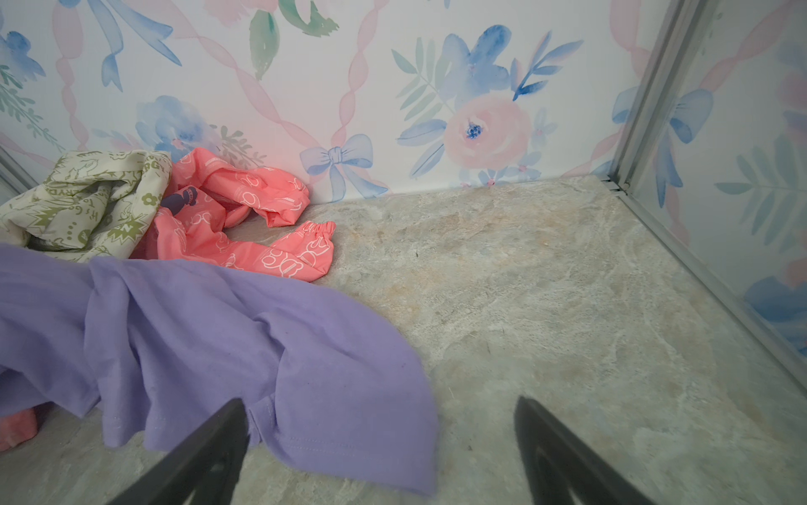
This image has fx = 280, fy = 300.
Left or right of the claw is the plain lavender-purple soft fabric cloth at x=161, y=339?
left
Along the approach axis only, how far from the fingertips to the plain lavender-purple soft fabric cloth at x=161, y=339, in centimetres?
I'd say 14.5 centimetres.
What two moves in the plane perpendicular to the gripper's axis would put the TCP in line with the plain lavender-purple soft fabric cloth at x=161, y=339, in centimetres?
Shift 20.7 centimetres to the left and 10.2 centimetres down.
